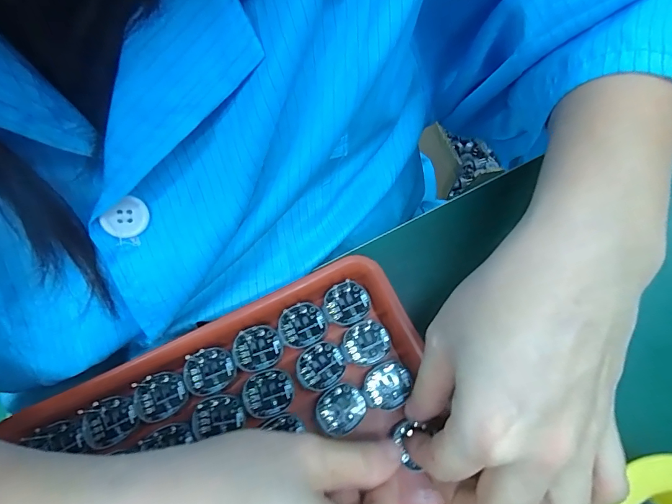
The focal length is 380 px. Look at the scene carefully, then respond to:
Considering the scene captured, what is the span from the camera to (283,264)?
0.242 m

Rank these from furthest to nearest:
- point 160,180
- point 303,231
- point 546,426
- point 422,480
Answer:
1. point 303,231
2. point 422,480
3. point 160,180
4. point 546,426

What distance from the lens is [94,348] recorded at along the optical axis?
194mm

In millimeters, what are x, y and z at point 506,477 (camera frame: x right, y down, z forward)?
(64, 85, 144)

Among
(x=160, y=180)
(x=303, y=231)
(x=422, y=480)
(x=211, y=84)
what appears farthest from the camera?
(x=303, y=231)

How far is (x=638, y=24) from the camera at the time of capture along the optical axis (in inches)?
6.49

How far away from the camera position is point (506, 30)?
209mm

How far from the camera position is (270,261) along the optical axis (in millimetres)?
242

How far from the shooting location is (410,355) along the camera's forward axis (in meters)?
0.220

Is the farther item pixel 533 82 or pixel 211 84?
pixel 533 82

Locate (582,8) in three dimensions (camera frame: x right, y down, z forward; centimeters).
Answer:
(11.6, -11.4, 17.9)

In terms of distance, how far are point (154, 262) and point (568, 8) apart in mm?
231

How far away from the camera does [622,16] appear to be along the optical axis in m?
0.171

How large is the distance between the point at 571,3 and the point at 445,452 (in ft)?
0.689

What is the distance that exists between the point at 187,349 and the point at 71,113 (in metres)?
0.135

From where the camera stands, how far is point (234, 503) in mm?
125

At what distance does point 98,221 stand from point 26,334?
73mm

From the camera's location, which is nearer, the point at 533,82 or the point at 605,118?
the point at 605,118

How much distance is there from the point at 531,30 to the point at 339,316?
18.3 cm

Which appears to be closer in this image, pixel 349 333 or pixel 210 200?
pixel 210 200

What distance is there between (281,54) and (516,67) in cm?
14.3

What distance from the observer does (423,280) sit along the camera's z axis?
0.922 ft

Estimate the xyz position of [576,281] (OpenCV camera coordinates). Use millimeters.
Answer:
(84, 10, 133)
